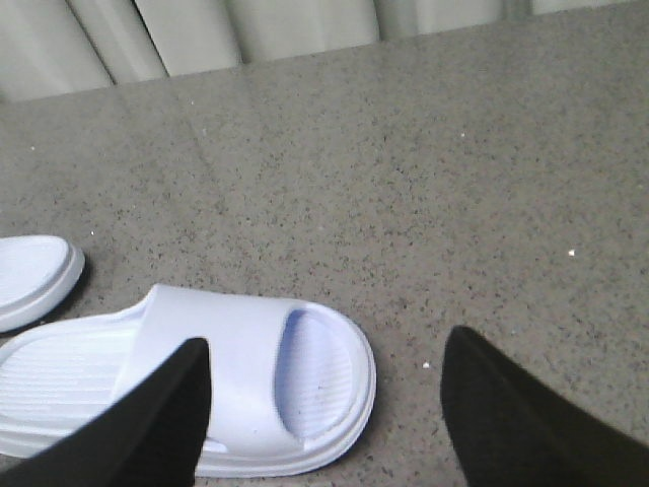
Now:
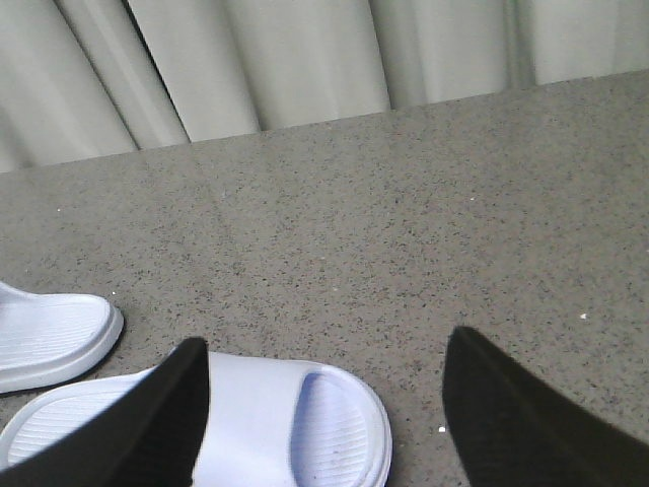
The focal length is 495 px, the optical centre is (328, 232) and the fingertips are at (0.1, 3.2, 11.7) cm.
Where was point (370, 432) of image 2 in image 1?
[354, 368]
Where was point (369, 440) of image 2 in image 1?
[353, 376]
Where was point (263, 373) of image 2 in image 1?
[247, 311]
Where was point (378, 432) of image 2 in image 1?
[363, 368]
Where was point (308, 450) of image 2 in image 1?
[293, 386]
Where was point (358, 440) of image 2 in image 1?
[342, 376]
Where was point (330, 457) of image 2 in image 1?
[314, 392]
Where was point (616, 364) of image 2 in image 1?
[602, 300]
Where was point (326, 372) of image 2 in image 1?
[310, 310]
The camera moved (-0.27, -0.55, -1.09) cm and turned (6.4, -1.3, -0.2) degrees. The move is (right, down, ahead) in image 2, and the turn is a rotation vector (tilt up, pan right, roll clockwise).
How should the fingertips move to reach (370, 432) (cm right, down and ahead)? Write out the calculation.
Same point in image 1: (354, 368)
Lens distortion: small
With the camera's turn undone = (354, 368) rotated by (-6.4, 1.3, 0.2) degrees = (366, 430)
Disparity in x = 366 - 370 = -4 px, too small to triangulate
Depth ≈ 26.2 cm
Right of the camera = (x - centre x) × depth / focal length = (370 - 328) × 26.2 / 495 = 2.2 cm
Down from the camera = (y - centre y) × depth / focal length = (432 - 232) × 26.2 / 495 = 10.6 cm
From the fingertips = (right, down, depth) - fingertips = (2.2, 10.6, 26.2) - (0.1, 3.2, 11.7) = (2.1, 7.4, 14.5) cm
Between the fingers? no
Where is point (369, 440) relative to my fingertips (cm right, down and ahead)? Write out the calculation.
Same point in image 1: (353, 376)
Lens distortion: small
With the camera's turn undone = (353, 376) rotated by (-6.4, 1.3, 0.2) degrees = (365, 439)
Disparity in x = 365 - 369 = -4 px, too small to triangulate
Depth ≈ 25.9 cm
Right of the camera = (x - centre x) × depth / focal length = (369 - 328) × 25.9 / 495 = 2.1 cm
Down from the camera = (y - centre y) × depth / focal length = (440 - 232) × 25.9 / 495 = 10.9 cm
From the fingertips = (right, down, depth) - fingertips = (2.1, 10.9, 25.9) - (0.1, 3.2, 11.7) = (2.0, 7.7, 14.2) cm
Between the fingers? no
